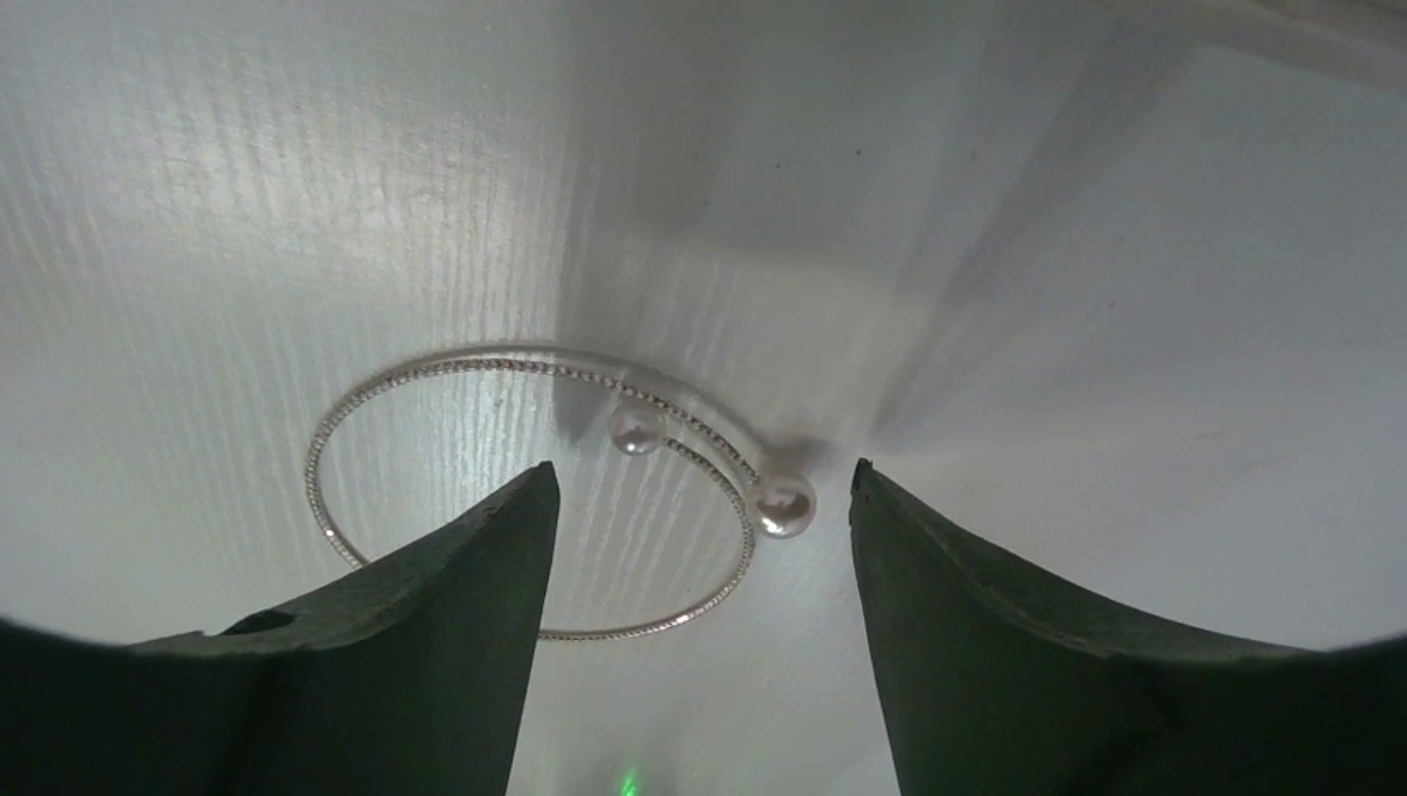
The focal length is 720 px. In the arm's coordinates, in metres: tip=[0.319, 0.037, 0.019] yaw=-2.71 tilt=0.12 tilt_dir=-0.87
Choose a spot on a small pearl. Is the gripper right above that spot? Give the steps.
Small pearl: at (778, 496)
Going straight down, the gripper lands at: (703, 456)
Offset right in the picture ≈ 0.017 m
Offset up in the picture ≈ -0.016 m
Picture right, in the arm's axes = (cos(yaw), sin(yaw)) = (cos(-2.71), sin(-2.71)) = (-0.908, -0.418)
Picture up, in the arm's axes = (-sin(yaw), cos(yaw)) = (0.418, -0.908)
Move = offset right × picture right + offset up × picture up = 0.017 × (-0.908, -0.418) + (-0.016) × (0.418, -0.908) = (-0.022, 0.007) m
Goal = tip + move = (0.319, 0.037) + (-0.022, 0.007) = (0.297, 0.044) m
Length of the move = √((-0.022)² + 0.007²) = 0.023 m
Lined up (within 0.02 m)? 0.023 ≥ 0.02, so no
